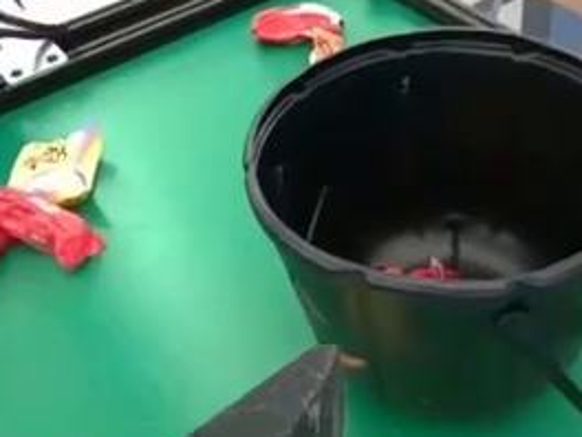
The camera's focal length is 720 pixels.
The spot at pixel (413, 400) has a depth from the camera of 326 millimetres.
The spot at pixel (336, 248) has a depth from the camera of 405 millimetres.
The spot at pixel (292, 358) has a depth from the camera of 401 millimetres.
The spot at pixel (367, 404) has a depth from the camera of 370 millimetres.
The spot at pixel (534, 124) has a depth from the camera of 365 millimetres.
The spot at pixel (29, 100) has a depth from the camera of 634 millimetres.
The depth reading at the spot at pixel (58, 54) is 648 millimetres.
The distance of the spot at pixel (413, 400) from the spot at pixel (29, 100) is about 446 millimetres.
